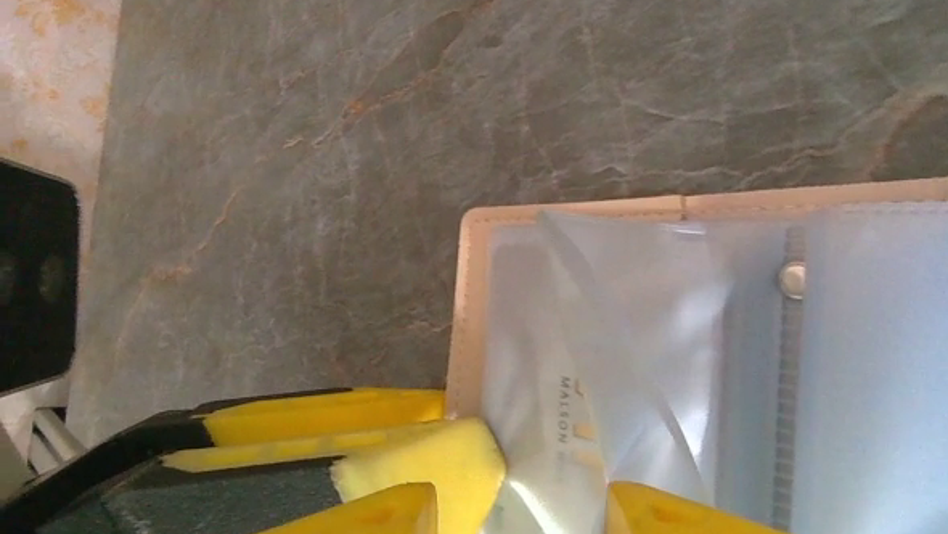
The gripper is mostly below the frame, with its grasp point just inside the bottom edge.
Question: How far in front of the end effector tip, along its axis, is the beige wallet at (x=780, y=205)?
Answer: The beige wallet at (x=780, y=205) is 3.4 centimeters ahead.

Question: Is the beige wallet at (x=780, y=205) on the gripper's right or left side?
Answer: Right, that's it.

